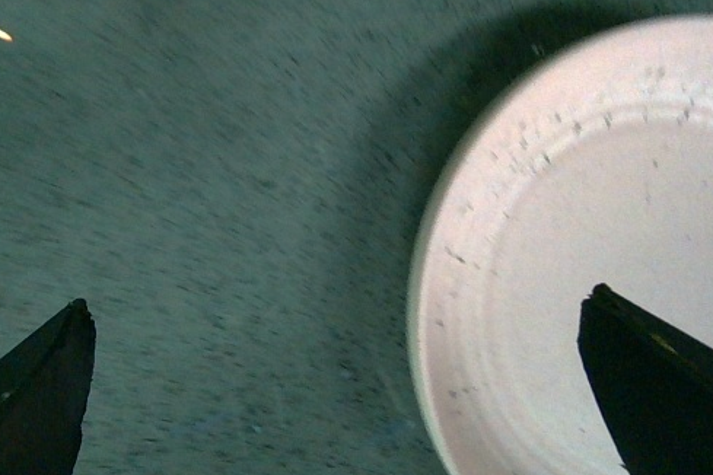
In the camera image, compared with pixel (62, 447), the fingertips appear higher.
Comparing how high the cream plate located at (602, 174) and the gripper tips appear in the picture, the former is higher.
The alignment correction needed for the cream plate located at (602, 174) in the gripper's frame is 131 millimetres right and 49 millimetres down.
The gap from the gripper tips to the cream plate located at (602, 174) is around 199 millimetres.
